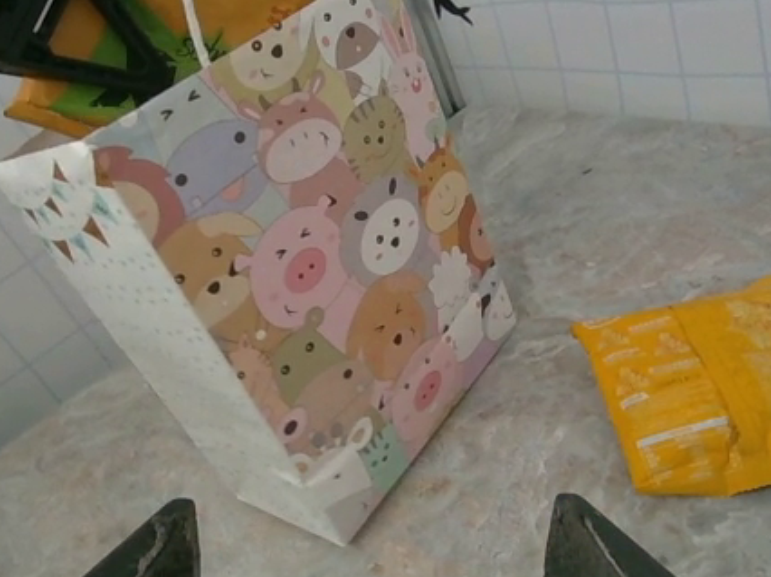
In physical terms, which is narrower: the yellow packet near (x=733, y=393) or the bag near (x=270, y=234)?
the yellow packet
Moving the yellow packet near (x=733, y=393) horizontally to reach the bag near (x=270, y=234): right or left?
left
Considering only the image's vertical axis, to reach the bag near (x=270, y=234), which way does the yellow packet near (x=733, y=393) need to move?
up
